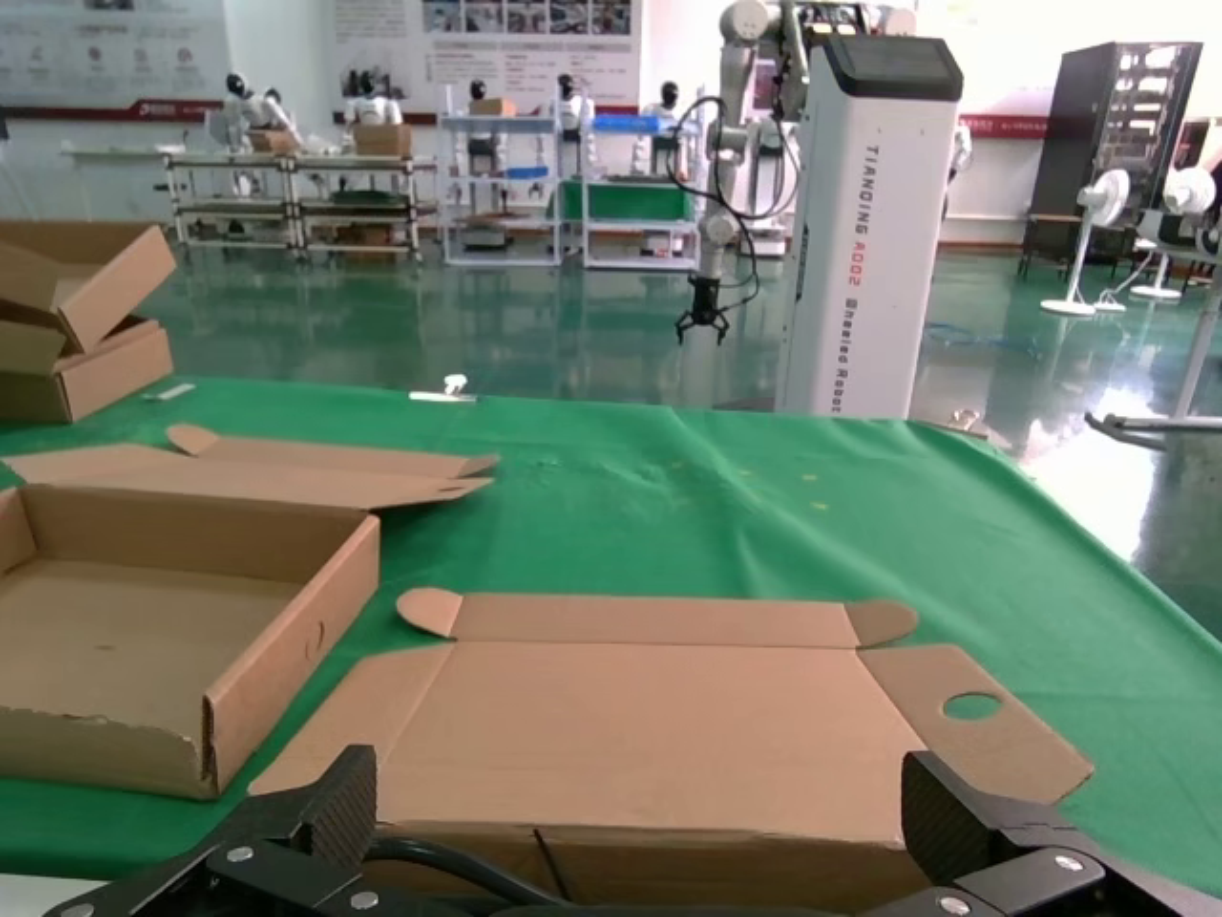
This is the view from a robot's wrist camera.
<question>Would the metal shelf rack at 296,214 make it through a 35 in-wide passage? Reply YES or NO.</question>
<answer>YES</answer>
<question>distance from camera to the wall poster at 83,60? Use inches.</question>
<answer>231.2 in</answer>
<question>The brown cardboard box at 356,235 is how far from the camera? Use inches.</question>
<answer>214.3 in</answer>
